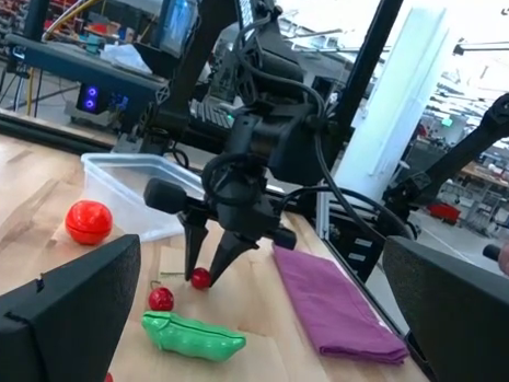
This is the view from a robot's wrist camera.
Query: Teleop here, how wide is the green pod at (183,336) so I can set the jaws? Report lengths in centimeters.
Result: 3.1 centimetres
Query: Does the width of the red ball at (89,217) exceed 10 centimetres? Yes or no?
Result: no
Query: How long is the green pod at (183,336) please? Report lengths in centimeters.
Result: 8.8 centimetres
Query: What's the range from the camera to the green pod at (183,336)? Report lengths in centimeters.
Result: 31.6 centimetres
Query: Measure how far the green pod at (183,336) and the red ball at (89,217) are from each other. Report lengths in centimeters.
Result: 20.0 centimetres
